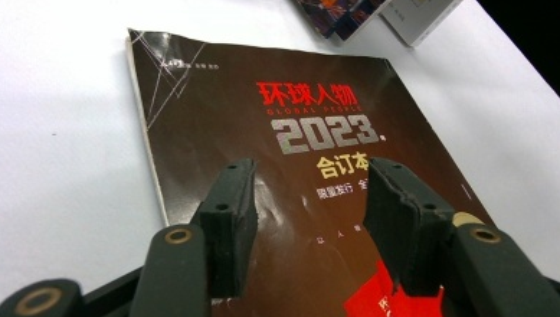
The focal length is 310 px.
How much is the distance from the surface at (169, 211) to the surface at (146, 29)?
11.5 centimetres

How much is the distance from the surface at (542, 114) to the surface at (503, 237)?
43.5 centimetres

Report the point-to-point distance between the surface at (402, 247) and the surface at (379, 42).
26.6 centimetres

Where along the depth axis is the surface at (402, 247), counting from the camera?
7.7 centimetres

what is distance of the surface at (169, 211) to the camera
13.0 centimetres

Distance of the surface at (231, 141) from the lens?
16.1 centimetres

